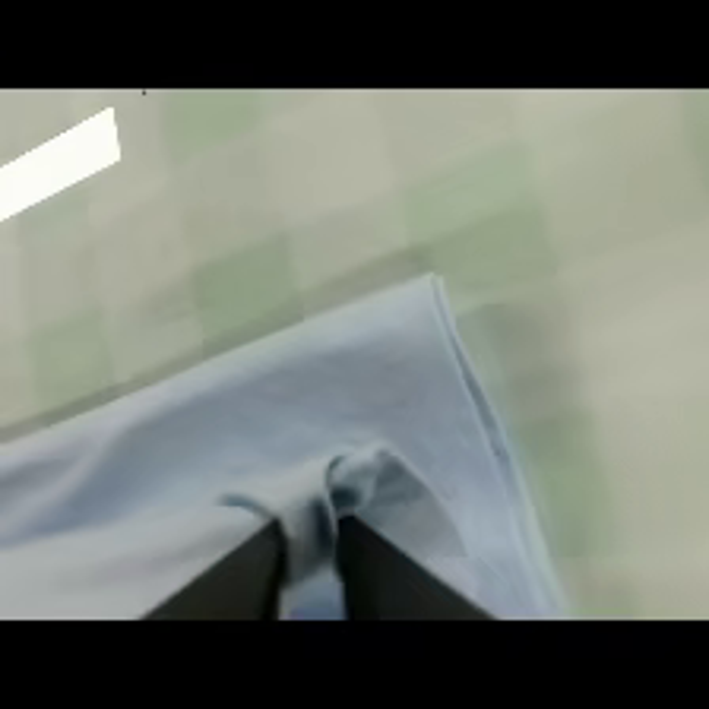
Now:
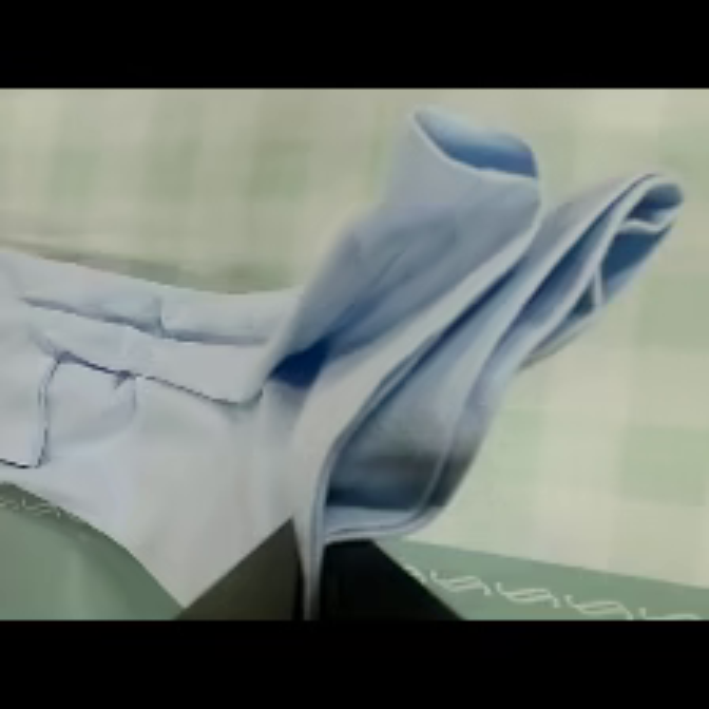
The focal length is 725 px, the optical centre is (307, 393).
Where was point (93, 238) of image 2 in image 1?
out of view
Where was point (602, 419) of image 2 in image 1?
out of view
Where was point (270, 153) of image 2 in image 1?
out of view
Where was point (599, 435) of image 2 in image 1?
out of view
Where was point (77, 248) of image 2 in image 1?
out of view
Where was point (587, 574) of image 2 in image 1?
out of view
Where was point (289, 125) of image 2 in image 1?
out of view
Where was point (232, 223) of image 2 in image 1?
out of view
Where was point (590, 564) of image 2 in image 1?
out of view
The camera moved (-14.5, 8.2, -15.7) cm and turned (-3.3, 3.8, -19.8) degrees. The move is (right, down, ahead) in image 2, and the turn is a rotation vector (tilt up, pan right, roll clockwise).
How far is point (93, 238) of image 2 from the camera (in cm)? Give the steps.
Match in image 1: out of view, so can't triangulate
Estimated depth ≈ 50.6 cm
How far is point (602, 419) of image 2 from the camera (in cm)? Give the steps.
Match in image 1: out of view, so can't triangulate
Estimated depth ≈ 38.3 cm
